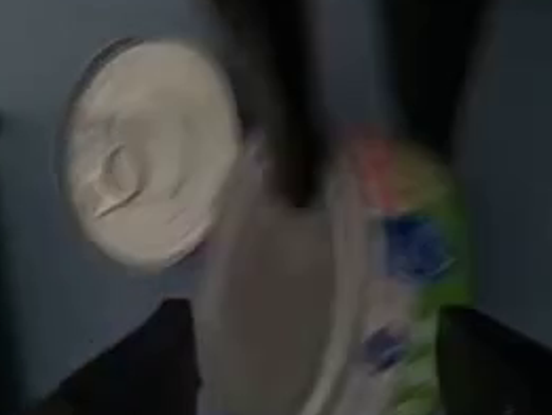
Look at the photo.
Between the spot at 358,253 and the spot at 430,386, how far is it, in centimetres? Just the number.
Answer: 3.4
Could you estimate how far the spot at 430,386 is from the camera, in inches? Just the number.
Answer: 5.7
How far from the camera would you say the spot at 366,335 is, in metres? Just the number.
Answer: 0.133
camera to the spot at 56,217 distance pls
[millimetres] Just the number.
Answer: 311
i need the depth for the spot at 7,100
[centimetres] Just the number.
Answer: 33.1
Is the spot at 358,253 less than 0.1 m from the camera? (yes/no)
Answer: no
